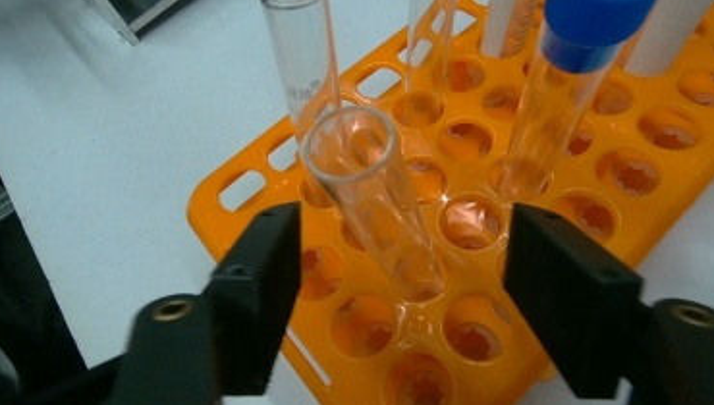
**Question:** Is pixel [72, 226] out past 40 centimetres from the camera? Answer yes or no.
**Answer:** No

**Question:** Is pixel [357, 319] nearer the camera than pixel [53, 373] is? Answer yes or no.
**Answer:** Yes

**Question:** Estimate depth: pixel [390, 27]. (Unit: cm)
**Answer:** Approx. 25 centimetres

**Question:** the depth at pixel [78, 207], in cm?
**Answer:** Approx. 23 centimetres

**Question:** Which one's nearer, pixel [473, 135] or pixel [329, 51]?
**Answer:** Pixel [329, 51]

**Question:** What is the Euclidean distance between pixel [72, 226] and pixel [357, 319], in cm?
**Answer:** Approx. 18 centimetres

